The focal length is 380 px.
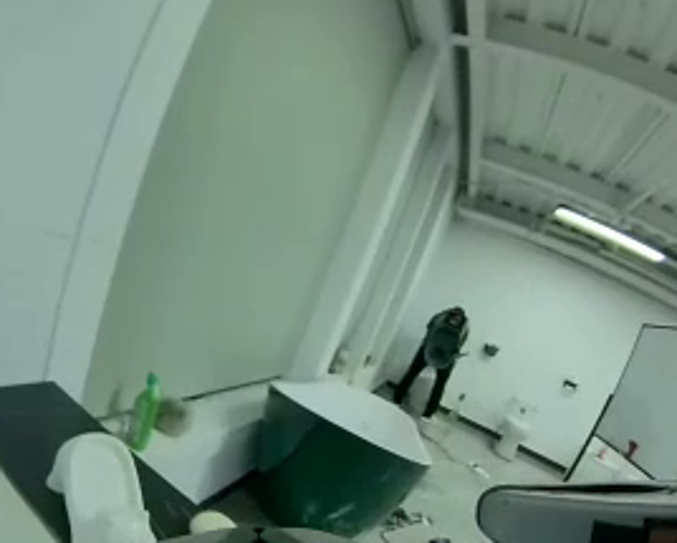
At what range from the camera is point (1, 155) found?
36.8cm

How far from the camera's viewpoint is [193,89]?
2.835ft

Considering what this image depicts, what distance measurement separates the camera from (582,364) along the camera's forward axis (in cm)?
469.4

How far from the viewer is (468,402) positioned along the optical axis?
487.4cm

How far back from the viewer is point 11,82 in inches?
13.92

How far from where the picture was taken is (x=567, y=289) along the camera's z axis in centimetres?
487.4

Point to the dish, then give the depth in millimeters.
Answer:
(102,488), 294 millimeters

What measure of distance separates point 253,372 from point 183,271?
0.821 m

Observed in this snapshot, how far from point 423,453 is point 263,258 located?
1.040 metres

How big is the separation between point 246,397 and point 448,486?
189.9 cm

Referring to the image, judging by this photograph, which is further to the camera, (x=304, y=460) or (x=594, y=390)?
(x=594, y=390)

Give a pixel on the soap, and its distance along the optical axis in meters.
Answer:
(210, 519), 0.360 meters

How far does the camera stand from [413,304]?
16.929 feet

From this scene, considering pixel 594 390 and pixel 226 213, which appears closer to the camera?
pixel 226 213

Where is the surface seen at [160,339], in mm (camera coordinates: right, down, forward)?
(-523, 193, 1030)

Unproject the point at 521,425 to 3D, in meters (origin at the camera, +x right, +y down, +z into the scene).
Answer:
(2.192, 1.694, 4.146)

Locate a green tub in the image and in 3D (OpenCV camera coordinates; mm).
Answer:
(337,448), at (12, 604, 1230)

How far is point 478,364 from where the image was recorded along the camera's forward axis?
4.937 metres

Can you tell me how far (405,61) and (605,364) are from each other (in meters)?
4.626

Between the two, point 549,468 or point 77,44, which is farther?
point 549,468
